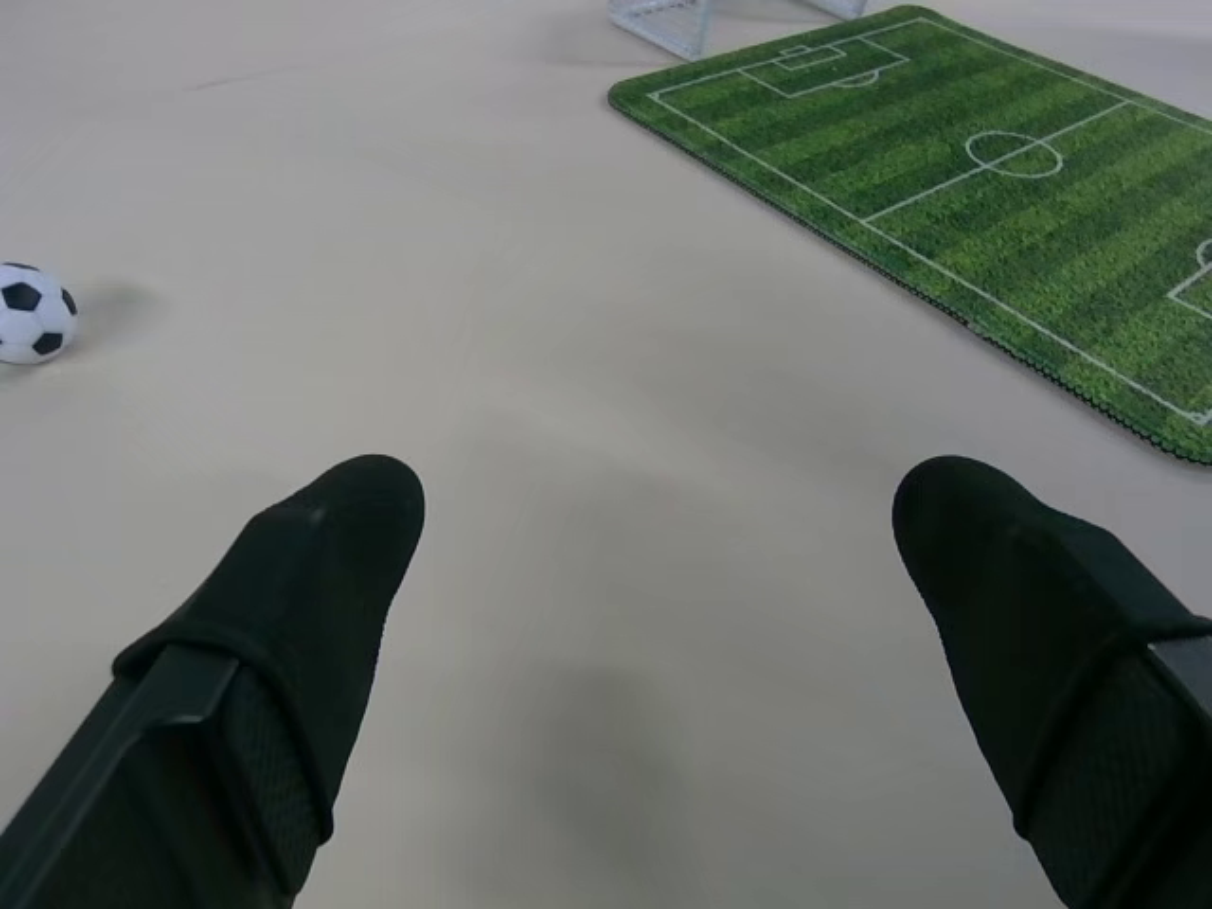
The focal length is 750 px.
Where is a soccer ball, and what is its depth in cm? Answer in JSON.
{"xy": [35, 307], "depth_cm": 16.8}
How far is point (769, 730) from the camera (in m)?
0.118
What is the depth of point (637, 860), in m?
0.106
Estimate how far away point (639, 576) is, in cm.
13.7
